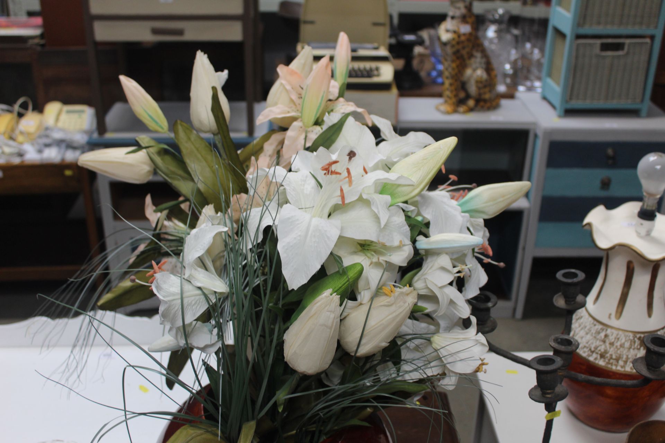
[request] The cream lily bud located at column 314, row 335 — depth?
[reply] Approx. 94.9cm
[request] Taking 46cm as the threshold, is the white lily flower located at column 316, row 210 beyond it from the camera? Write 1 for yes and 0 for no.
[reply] 1
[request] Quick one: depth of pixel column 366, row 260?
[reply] Approx. 99.6cm
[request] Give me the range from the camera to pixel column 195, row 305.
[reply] Approx. 97.9cm
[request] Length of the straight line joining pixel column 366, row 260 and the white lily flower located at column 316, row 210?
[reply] Approx. 7.6cm
